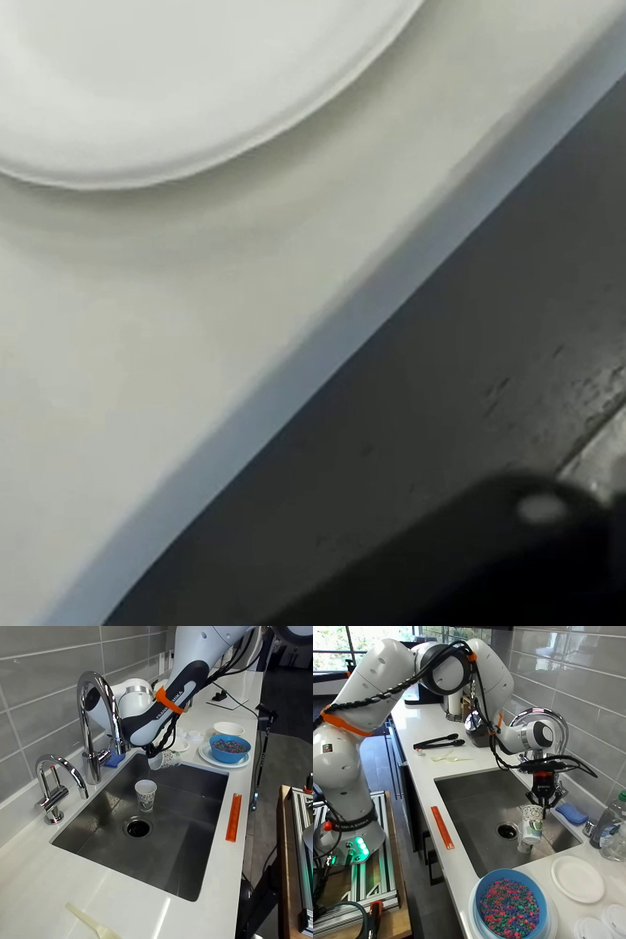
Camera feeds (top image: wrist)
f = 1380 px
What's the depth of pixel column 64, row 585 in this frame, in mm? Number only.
281
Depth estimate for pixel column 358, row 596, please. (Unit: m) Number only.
0.110
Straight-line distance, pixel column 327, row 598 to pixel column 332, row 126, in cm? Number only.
18.7
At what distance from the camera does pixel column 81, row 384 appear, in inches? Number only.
11.6
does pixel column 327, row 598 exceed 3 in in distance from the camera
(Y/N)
Y
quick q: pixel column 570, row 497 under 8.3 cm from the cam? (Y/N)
N
